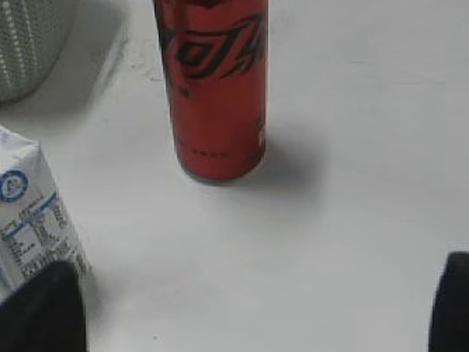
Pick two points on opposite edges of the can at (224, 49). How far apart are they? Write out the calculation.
Physical span ≈ 5.1 cm
Endpoints: (160, 49), (266, 49)
Span in the image = 266 − 160 = 106 px
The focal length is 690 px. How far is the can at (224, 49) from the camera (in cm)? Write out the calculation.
Depth = focal length × physical span / span in the image = 690 × 5.1 / 106 = 33.2 cm
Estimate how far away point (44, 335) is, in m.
0.099
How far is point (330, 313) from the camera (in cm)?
34.9
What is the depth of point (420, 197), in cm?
39.7
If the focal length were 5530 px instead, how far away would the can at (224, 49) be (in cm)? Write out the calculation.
Depth = focal length × physical span / span in the image = 5530 × 5.1 / 106 = 266.1 cm
